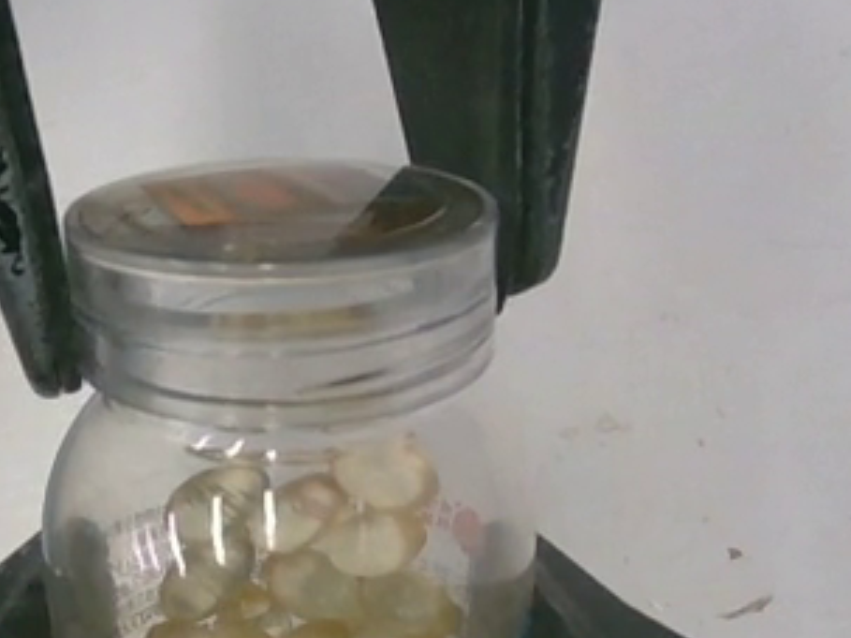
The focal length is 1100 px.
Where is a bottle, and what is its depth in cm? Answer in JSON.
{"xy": [287, 524], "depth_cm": 9.3}
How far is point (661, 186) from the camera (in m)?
0.37
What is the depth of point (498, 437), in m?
0.34
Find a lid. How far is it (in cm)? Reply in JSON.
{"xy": [287, 290], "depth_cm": 8.5}
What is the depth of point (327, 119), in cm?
39.1
